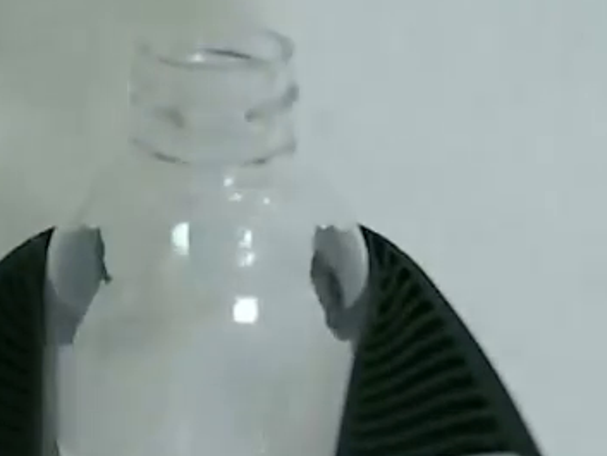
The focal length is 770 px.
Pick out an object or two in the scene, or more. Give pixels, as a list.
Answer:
- bare bottle [203,353]

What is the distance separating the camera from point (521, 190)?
0.169 metres

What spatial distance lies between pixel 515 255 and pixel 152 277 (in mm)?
81

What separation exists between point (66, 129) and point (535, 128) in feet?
0.314

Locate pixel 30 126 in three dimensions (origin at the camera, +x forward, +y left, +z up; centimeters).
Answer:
(15.3, 5.5, 2.0)

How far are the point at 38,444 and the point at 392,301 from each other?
0.167ft

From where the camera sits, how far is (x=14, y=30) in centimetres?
14.2

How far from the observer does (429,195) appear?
16.8 centimetres

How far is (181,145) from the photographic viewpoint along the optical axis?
0.148 m

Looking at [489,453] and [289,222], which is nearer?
[489,453]

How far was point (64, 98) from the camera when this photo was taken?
0.492 feet

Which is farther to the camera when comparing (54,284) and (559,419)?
(559,419)

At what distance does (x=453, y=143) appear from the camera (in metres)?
0.162

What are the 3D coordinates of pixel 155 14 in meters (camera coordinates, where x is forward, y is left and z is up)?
(0.143, 0.028, 0.040)

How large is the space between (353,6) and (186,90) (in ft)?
0.116

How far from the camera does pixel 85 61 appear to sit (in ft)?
0.480

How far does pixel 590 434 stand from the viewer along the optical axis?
0.208 meters
